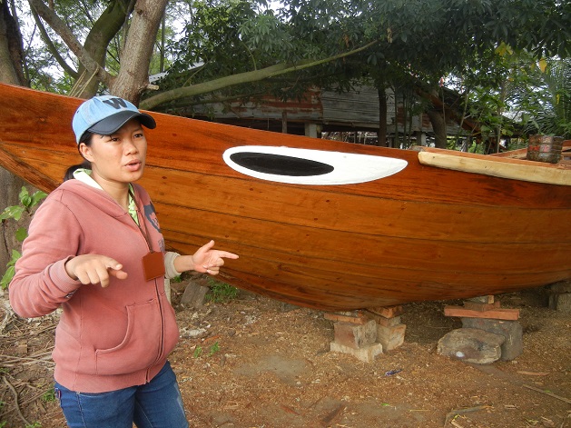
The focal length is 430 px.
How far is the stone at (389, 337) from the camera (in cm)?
350.8
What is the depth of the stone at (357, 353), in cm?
336.0
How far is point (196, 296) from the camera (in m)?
4.465
